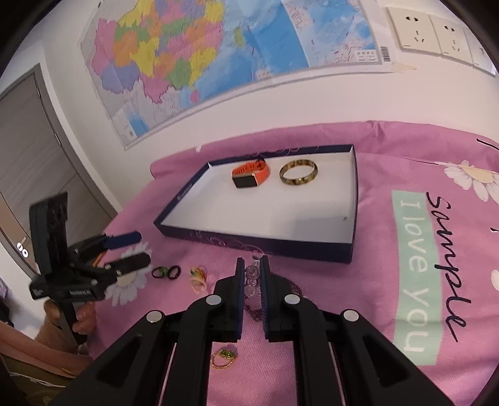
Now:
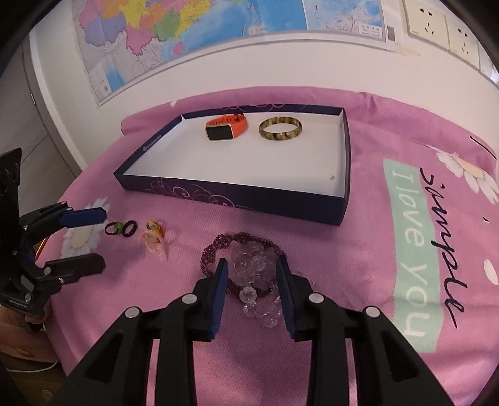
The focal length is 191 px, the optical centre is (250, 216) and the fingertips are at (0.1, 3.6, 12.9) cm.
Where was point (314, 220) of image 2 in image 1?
[329, 260]
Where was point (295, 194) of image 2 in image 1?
[309, 243]
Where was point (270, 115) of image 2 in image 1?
[288, 159]
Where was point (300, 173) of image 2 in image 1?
[317, 217]
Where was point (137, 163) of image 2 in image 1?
[173, 212]
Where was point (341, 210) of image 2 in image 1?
[349, 251]
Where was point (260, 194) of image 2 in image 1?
[284, 243]
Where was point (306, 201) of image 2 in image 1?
[319, 248]
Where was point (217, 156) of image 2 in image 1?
[244, 204]
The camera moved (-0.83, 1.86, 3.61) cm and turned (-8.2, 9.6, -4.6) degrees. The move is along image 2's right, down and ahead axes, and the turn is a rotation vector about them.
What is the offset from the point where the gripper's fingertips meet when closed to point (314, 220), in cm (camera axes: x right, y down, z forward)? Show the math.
In image 1: (329, 260)
Lens distortion: too large to triangulate
Estimated depth ≈ 14.8 cm
Right of the camera ≈ 5.1 cm
Down from the camera ≈ 0.4 cm
From the fingertips = (right, down, depth) - fingertips = (5.1, 0.4, 14.8) - (0.1, 3.6, 12.9) = (5.0, -3.2, 1.9) cm
If I closed now, would that point be between the fingertips? no
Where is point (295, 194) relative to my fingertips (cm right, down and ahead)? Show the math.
In image 1: (309, 243)
Lens distortion: too large to triangulate
Estimated depth ≈ 13.3 cm
Right of the camera = (x - centre x) * depth / focal length = (295 - 250) * 13.3 / 191 = 3.1 cm
Down from the camera = (y - centre y) * depth / focal length = (194 - 216) * 13.3 / 191 = -1.5 cm
From the fingertips = (right, down, depth) - fingertips = (3.1, -1.5, 13.3) - (0.1, 3.6, 12.9) = (3.0, -5.1, 0.4) cm
If I closed now, would that point be between the fingertips? no
